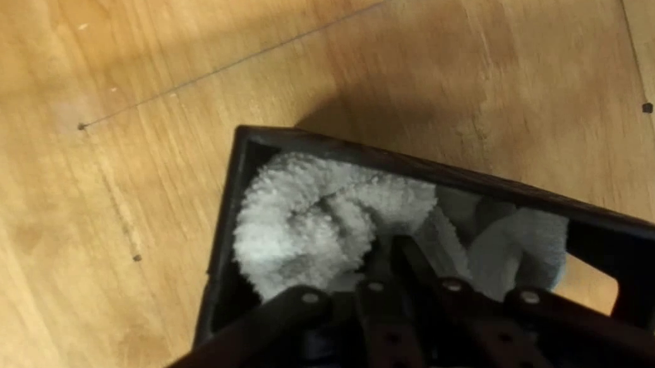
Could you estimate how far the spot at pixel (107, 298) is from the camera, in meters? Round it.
0.29
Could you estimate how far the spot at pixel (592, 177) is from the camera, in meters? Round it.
0.26
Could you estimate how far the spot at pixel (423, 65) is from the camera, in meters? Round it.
0.26
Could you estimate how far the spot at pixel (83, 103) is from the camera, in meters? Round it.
0.27
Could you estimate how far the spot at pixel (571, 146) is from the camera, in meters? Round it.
0.26
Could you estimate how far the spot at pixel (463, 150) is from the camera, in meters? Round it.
0.27
